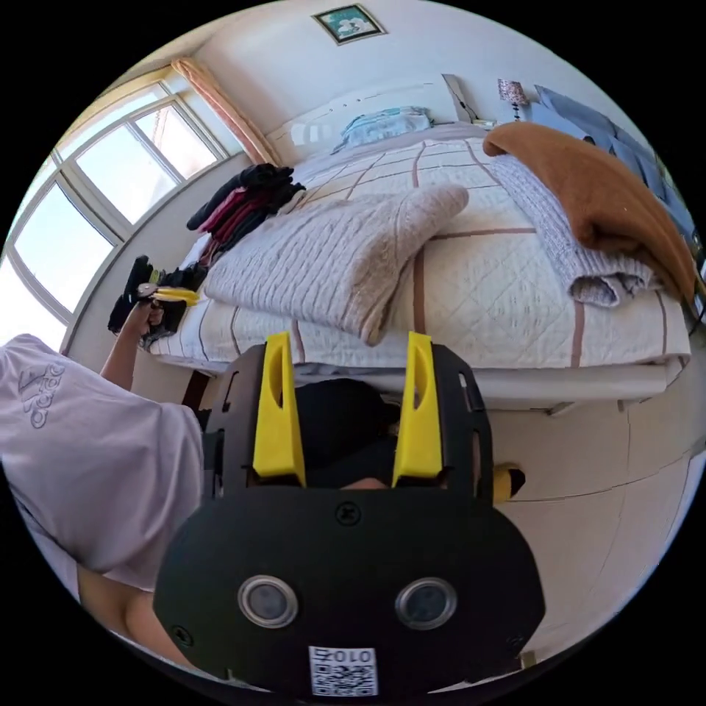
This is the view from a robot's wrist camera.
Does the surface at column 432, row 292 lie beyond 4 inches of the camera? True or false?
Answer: true
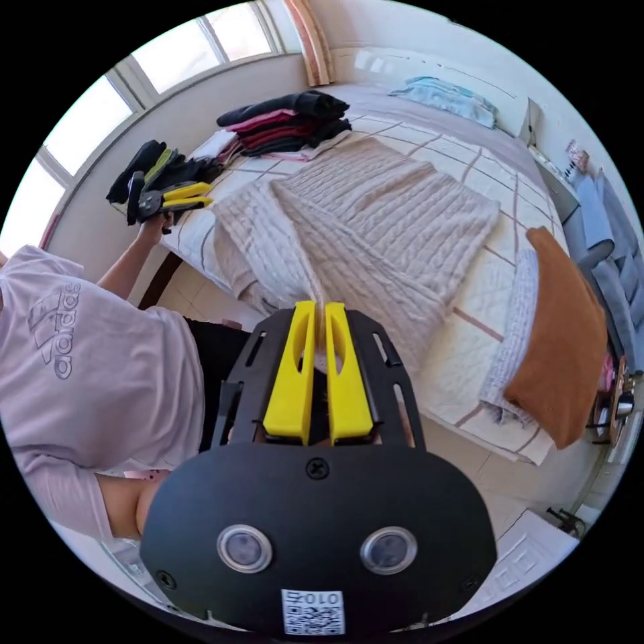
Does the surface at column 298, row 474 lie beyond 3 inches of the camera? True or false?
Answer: false
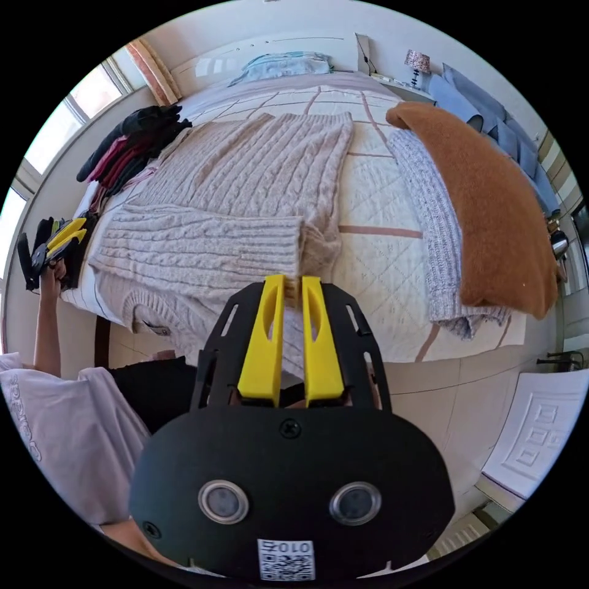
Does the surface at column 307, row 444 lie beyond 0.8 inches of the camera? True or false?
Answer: true
